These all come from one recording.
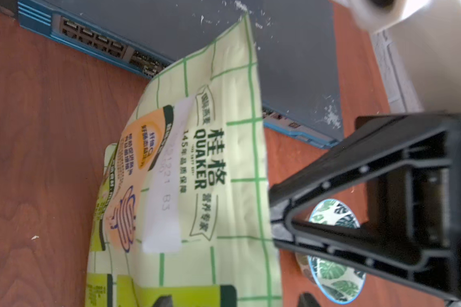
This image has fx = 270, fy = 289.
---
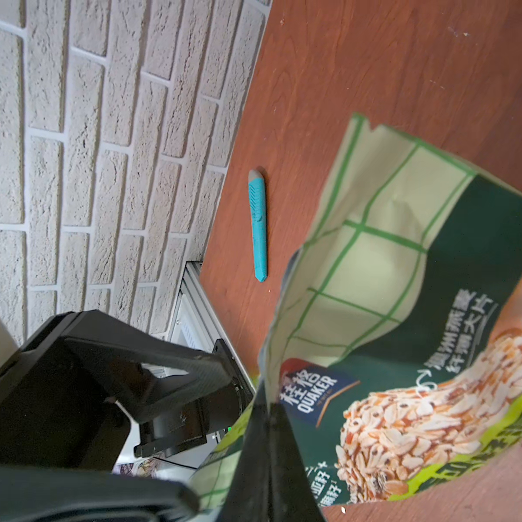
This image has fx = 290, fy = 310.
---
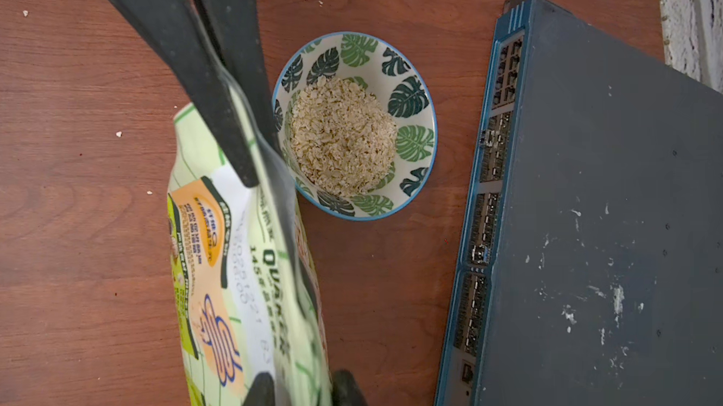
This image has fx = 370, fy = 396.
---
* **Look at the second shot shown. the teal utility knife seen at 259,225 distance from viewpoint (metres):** 0.429
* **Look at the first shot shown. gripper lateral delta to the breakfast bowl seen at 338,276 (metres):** right 0.139
